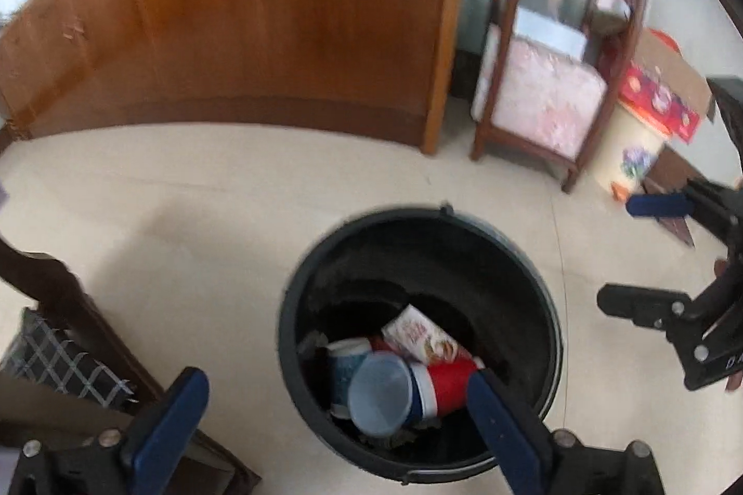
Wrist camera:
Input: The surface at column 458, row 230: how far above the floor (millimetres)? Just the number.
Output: 235
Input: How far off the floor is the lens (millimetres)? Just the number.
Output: 471
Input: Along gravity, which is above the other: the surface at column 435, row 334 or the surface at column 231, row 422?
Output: surface at column 435, row 334
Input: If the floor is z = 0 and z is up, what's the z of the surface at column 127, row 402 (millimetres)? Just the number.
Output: 105
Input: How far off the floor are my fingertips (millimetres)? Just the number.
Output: 342
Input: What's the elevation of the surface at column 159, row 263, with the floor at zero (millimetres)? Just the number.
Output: 0
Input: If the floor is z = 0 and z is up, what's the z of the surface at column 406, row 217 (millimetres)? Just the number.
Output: 241
